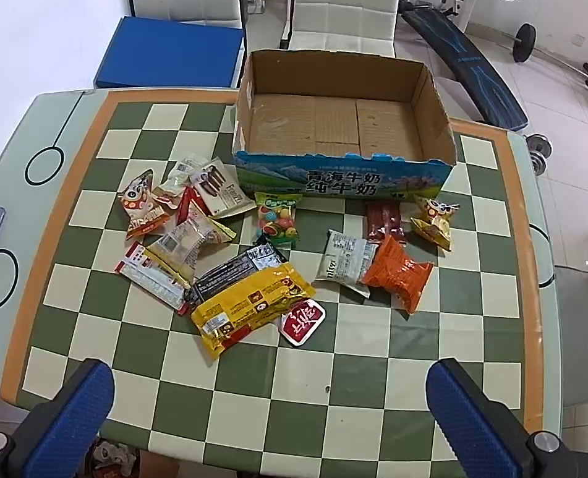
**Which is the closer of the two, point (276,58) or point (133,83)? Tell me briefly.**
Weighing point (276,58) against point (133,83) for camera distance, the nearer is point (276,58).

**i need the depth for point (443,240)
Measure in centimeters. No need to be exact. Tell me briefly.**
From the lens, point (443,240) is about 55 cm away.

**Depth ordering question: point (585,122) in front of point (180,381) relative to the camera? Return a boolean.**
false

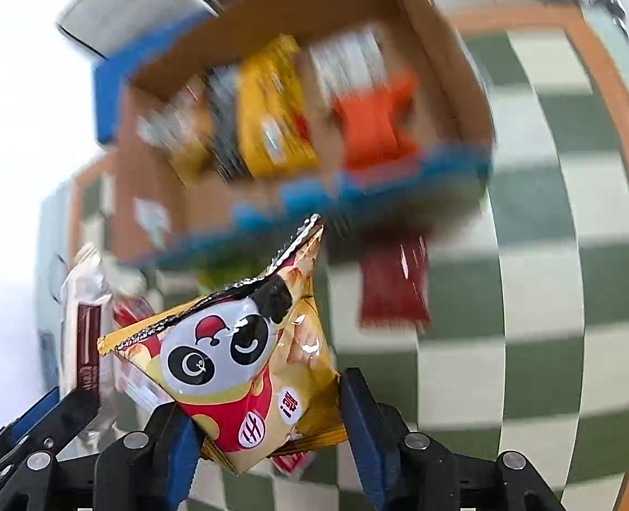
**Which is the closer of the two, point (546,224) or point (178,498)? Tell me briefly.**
Weighing point (546,224) against point (178,498) for camera distance, the nearer is point (178,498).

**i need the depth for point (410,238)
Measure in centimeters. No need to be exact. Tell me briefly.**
From the lens, point (410,238) is about 29 cm away.

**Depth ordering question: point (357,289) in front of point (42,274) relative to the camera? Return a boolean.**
true

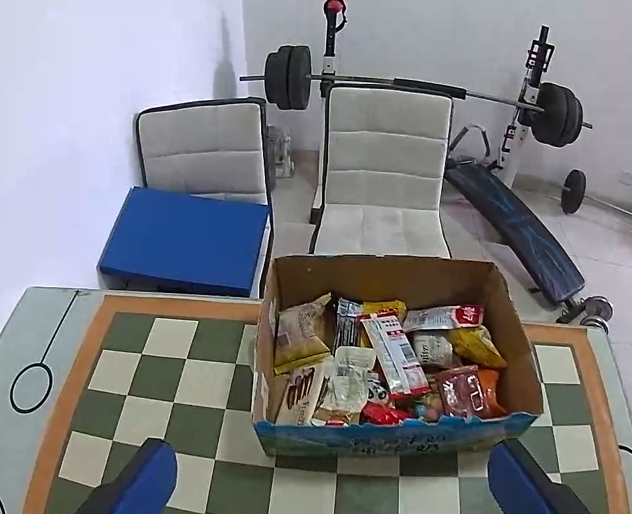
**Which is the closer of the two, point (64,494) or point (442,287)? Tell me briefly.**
Weighing point (64,494) against point (442,287) for camera distance, the nearer is point (64,494).

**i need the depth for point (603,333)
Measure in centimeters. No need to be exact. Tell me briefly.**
From the lens, point (603,333) is about 56 cm away.

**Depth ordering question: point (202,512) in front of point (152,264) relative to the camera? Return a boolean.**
true

